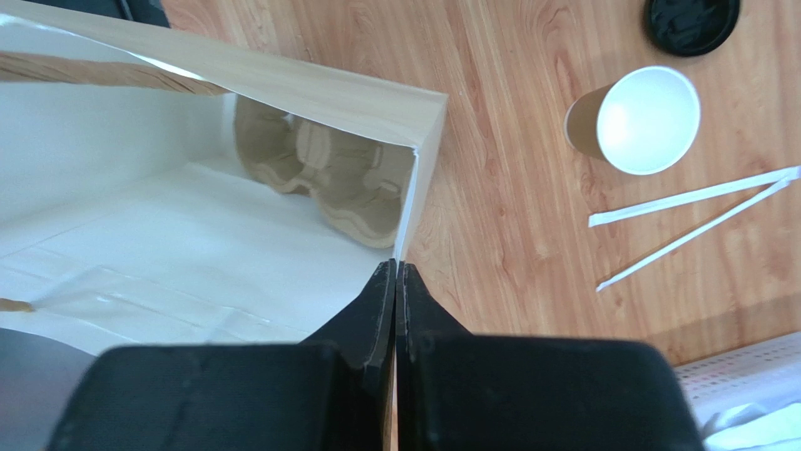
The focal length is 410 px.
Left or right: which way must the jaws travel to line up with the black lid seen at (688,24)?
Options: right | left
right
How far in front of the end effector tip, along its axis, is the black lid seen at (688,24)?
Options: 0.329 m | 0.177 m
0.329 m
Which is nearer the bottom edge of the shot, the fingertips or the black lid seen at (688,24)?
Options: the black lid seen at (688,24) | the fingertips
the fingertips
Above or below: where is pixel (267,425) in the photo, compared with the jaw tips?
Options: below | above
below
